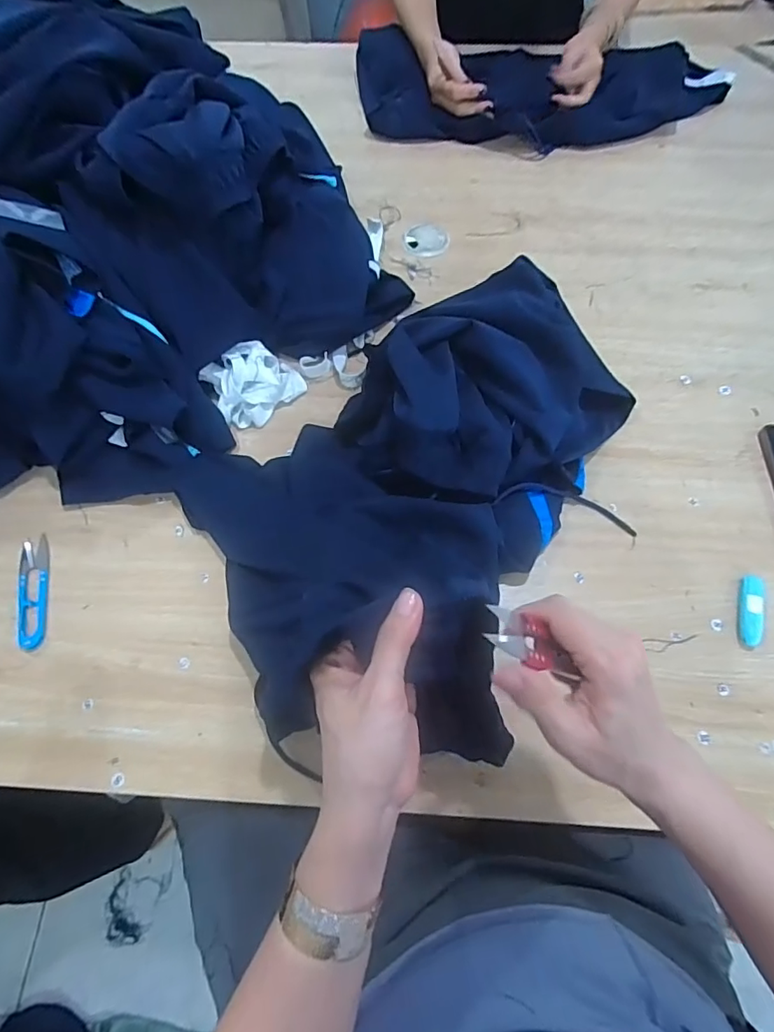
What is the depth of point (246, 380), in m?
0.576
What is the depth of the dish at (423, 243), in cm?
71.4
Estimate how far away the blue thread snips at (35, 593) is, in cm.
52.7
